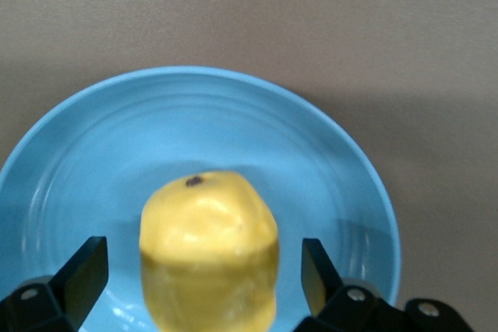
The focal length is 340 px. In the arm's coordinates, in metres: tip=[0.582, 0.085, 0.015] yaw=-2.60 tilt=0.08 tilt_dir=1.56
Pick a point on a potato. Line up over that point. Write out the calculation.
Potato: pixel (209, 249)
Where the gripper would land: (207, 246)
Error right in the image ≈ 0.004 m
Error up in the image ≈ 0.019 m
Image right, in the arm's axes = (cos(yaw), sin(yaw)) = (cos(-2.60), sin(-2.60)) = (-0.857, -0.516)
Image up, in the arm's axes = (-sin(yaw), cos(yaw)) = (0.516, -0.857)
Move = error right * image right + error up * image up = 0.004 * (-0.857, -0.516) + 0.019 * (0.516, -0.857) = (0.006, -0.018) m
New position = tip + move = (0.582, 0.085) + (0.006, -0.018) = (0.588, 0.067) m
Distance to move = sqrt(0.006^2 + (-0.018)^2) = 0.019 m
Already lined up (within 0.02 m)? 0.019 < 0.02, so yes
